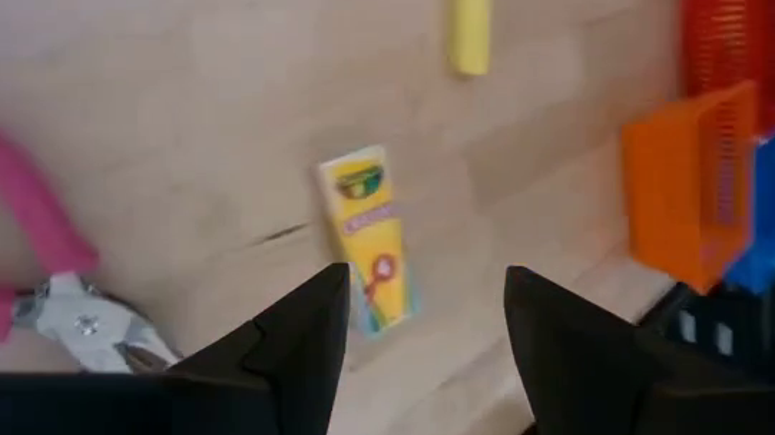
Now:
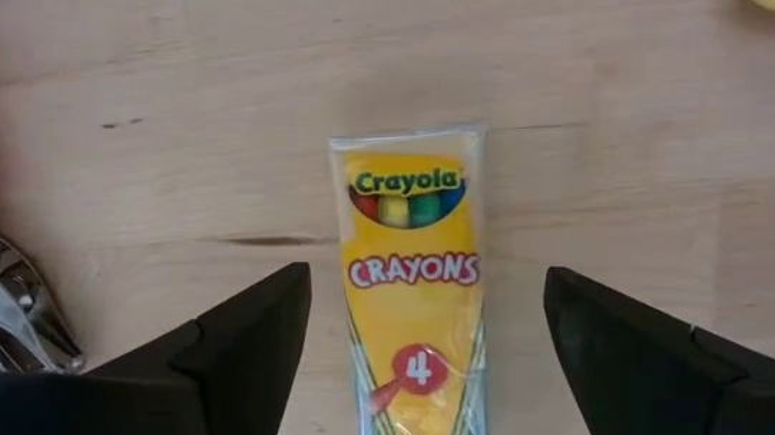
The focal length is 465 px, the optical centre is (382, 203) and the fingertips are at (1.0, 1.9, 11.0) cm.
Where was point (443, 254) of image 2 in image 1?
[382, 205]
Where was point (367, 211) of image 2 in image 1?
[345, 193]
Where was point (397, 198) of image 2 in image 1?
[358, 183]
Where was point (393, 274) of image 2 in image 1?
[362, 222]
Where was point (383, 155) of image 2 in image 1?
[347, 163]
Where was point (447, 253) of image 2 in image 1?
[382, 204]
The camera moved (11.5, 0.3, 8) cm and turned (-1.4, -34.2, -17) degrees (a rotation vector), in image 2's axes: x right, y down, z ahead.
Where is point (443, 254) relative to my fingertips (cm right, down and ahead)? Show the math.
Match in image 1: (382, 205)
Lens distortion: small
Corrected for the turn = (382, 205) rotated by (1.4, 34.2, 17) degrees = (694, 240)
Parallax in x = 694 - 443 = 251 px
Pixels from centre = 694 - 382 = 312 px
Depth = (focal length * move right - pixels from centre * move ahead) / parallax = (465 * 11.5 - 312 * 8) / 251 = (5347.5 - 2496) / 251 = 2851.5 / 251 = 11.4 cm
Right of the camera = (x - centre x) * depth / focal length = (443 - 382) * 11.4 / 465 = 1.5 cm
Down from the camera = (y - centre y) * depth / focal length = (254 - 203) * 11.4 / 465 = 1.3 cm
Offset = (right, down, depth) - fingertips = (1.5, 1.3, 11.4) - (1.0, 1.9, 11.0) = (0.5, -0.6, 0.4) cm
Between the fingers? maybe
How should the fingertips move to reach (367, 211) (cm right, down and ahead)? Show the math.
Match in image 1: (345, 193)
Lens distortion: small
Corrected for the turn = (345, 193) rotated by (1.4, 34.2, 17) degrees = (650, 213)
Parallax in x = 650 - 367 = 283 px
Pixels from centre = 650 - 382 = 268 px
Depth = (focal length * move right - pixels from centre * move ahead) / parallax = (465 * 11.5 - 268 * 8) / 283 = (5347.5 - 2144) / 283 = 3203.5 / 283 = 11.3 cm
Right of the camera = (x - centre x) * depth / focal length = (367 - 382) * 11.3 / 465 = -0.4 cm
Down from the camera = (y - centre y) * depth / focal length = (211 - 203) * 11.3 / 465 = 0.2 cm
Offset = (right, down, depth) - fingertips = (-0.4, 0.2, 11.3) - (1.0, 1.9, 11.0) = (-1.4, -1.7, 0.3) cm
Between the fingers? maybe
